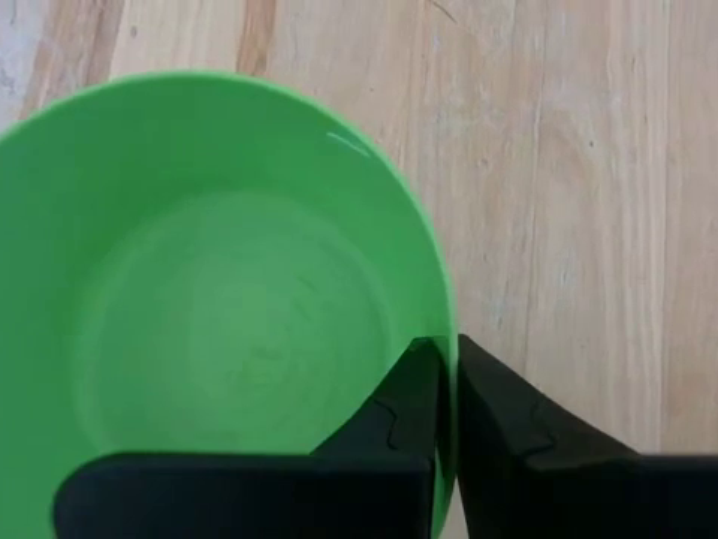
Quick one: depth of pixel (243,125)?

roughly 11.6 cm

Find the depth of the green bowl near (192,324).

roughly 13.5 cm

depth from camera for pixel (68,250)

roughly 12.7 cm

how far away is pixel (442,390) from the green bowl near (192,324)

roughly 7.9 cm

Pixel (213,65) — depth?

roughly 13.9 cm

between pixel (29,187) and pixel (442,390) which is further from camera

pixel (29,187)

